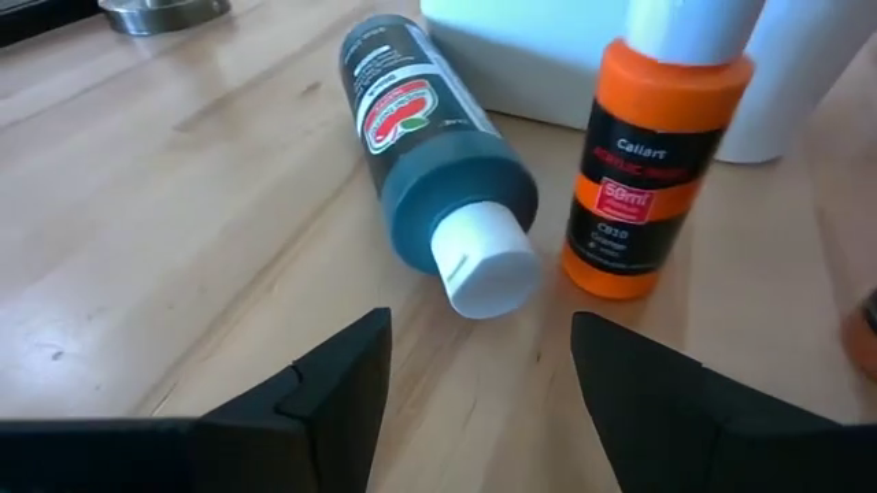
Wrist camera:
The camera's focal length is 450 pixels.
Question: Viewed upside down, would the orange bottle at (674, 77) look higher in the photo than the teal paint bottle at (455, 185)?
Answer: no

Question: After turning the image a quarter turn clockwise, would the teal paint bottle at (455, 185) sit below or above the orange bottle at (674, 77)?
Answer: above

Question: Suppose the orange bottle at (674, 77) slid a tiny bit right within the picture. Would its on-screen distance from the white cap at (483, 251) grow?
Answer: yes

